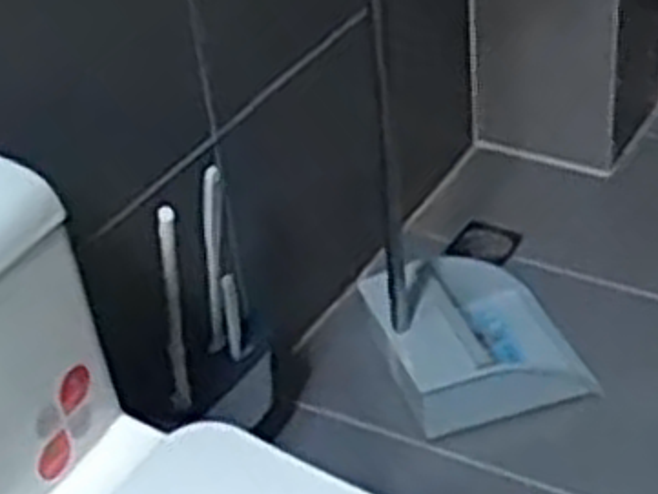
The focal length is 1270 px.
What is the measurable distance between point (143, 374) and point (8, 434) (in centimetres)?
39.9

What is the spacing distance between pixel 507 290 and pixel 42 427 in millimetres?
936

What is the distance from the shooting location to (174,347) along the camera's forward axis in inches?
56.69

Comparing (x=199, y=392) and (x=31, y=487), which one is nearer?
(x=31, y=487)

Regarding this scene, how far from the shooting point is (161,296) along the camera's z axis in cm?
139.3

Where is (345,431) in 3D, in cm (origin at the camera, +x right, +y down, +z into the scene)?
(2.2, 23.8, 165.0)

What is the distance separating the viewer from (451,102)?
6.662ft

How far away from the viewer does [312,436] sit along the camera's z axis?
1.663 m

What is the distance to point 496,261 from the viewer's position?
1886mm

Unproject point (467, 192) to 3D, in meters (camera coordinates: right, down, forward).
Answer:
(0.226, -0.090, 2.064)

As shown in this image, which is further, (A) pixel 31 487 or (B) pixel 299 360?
(B) pixel 299 360

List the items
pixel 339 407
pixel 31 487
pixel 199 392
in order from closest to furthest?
pixel 31 487
pixel 199 392
pixel 339 407

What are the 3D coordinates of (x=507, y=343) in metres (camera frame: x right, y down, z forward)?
(0.255, 0.138, 1.798)

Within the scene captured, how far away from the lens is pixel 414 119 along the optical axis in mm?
1990

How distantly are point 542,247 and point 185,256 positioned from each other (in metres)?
0.714

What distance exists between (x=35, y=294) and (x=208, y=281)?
47.7 centimetres

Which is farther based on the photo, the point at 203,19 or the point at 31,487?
the point at 203,19

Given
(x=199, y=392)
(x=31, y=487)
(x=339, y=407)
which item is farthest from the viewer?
(x=339, y=407)

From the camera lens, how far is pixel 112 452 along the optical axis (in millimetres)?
1111

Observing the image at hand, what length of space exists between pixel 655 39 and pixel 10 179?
1.434 m

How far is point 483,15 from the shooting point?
6.678 feet

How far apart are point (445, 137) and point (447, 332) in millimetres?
553

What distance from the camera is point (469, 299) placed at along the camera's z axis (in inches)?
71.35
